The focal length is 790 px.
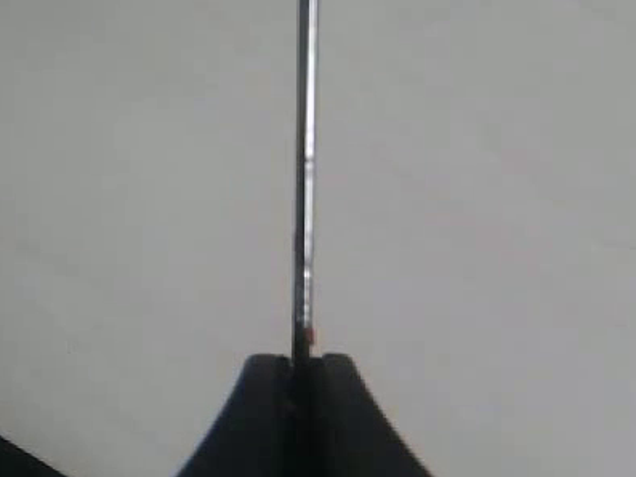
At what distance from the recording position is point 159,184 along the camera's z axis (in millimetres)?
300

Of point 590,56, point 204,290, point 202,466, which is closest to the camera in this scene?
point 202,466

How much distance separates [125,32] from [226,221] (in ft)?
0.264

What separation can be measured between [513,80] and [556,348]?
0.101 m

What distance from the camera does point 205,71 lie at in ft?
0.957

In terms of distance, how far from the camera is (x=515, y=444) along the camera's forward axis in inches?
12.21

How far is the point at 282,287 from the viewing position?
30.4 cm

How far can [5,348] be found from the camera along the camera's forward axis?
0.314 metres

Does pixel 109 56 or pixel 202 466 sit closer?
pixel 202 466

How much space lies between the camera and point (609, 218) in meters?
0.294

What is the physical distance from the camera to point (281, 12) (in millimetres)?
287

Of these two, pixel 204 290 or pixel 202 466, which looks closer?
pixel 202 466

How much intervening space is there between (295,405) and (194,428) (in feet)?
0.732

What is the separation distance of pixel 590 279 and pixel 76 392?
20.3 cm

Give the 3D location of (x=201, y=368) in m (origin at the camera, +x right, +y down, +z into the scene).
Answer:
(-0.046, 0.051, 0.311)

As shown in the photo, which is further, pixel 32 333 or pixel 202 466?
pixel 32 333

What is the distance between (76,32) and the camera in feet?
0.956

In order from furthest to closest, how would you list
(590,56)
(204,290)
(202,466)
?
(204,290)
(590,56)
(202,466)

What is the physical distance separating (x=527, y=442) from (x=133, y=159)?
0.185m

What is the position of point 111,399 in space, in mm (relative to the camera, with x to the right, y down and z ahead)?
(-82, 64, 315)

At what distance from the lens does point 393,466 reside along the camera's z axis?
0.086 meters

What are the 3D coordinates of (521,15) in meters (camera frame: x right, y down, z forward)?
(0.073, -0.080, 0.283)

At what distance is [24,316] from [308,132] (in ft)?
0.438
